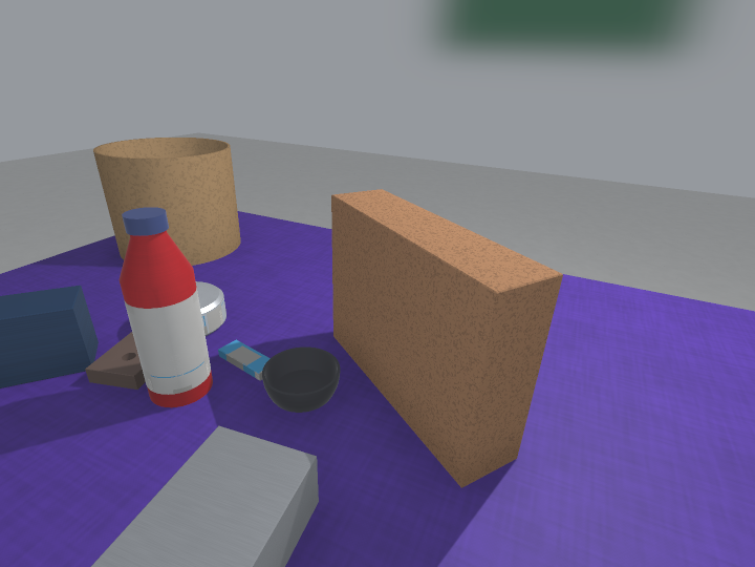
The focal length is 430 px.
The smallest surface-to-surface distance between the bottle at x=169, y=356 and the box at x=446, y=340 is 13.4 centimetres.
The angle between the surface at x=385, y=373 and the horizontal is 90 deg.
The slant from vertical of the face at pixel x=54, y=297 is 90 deg.
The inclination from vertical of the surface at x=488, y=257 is 90 deg.
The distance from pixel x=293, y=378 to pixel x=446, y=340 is 18.4 centimetres.
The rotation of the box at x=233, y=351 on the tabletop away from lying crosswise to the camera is 36 deg.
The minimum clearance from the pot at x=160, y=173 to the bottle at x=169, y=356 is 25.6 centimetres.
